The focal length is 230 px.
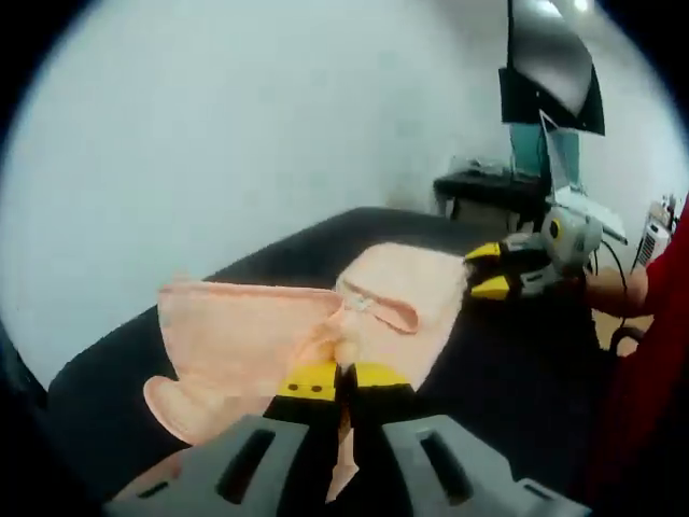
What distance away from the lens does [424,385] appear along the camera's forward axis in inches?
7.62

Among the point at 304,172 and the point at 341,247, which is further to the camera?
the point at 304,172

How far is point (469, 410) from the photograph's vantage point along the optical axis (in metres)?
0.155

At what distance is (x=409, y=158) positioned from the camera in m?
0.952

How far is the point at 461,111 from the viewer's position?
130.7 centimetres

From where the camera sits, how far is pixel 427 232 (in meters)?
0.532

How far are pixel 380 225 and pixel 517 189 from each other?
0.948 metres

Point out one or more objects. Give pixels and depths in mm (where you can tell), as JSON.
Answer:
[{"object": "black table", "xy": [517, 366], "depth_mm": 181}, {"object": "peach towel", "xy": [248, 334]}, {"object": "dark desk", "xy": [484, 194], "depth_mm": 1078}, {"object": "monitor", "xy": [544, 75]}]

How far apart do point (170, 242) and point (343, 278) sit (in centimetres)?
36.8

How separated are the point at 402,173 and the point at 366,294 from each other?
782mm

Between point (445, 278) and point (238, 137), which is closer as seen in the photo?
point (445, 278)

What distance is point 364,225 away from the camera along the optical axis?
2.019ft

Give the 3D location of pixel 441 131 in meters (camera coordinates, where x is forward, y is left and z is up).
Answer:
(1.141, -0.556, 0.771)

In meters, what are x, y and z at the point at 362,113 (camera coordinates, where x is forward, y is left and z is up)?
(0.671, -0.043, 0.504)

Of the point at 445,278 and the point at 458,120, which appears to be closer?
the point at 445,278

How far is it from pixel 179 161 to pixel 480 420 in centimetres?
60.7

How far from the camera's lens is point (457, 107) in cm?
123.8

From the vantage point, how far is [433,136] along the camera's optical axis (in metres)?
1.071
